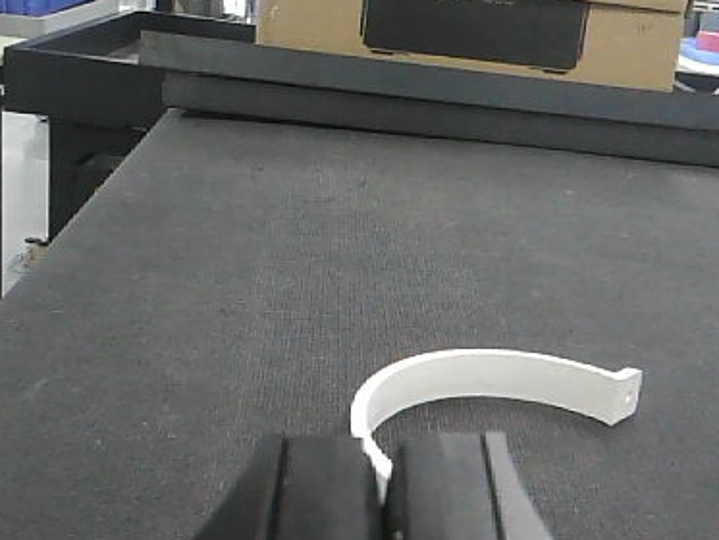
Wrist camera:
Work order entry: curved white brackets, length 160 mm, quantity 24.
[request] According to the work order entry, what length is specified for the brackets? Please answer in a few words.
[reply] 160 mm
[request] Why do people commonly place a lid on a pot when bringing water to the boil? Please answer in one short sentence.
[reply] A lid retains heat, so the water boils sooner.
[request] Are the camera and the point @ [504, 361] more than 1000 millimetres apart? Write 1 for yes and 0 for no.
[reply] 0
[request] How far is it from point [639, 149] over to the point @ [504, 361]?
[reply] 604 millimetres
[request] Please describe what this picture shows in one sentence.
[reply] A dark gripper is positioned at a curved white piece lying on a dark, textured surface, with a cardboard box in the background.
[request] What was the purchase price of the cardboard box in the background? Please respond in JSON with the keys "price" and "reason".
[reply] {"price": null, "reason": "The price cannot be determined from the photo."}
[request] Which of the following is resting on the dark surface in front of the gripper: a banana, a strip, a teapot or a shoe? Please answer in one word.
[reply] Strip
